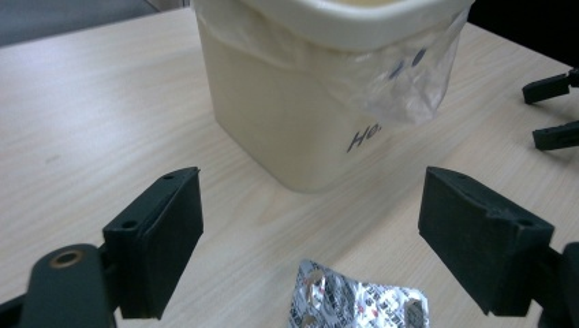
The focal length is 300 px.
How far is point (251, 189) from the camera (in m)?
0.242
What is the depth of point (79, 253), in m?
0.063
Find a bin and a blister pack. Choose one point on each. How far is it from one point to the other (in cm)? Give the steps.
Bin: pixel (301, 103), depth ~ 17.4 cm
Blister pack: pixel (355, 305), depth ~ 18.6 cm
Offset across the image ~ 12.9 cm
Depth offset = 18.6 - 17.4 = 1.2 cm
Distance = sqrt(offset across the image**2 + depth offset**2) = sqrt(12.9**2 + 1.2**2) = 13.0 cm
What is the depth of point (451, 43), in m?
0.203
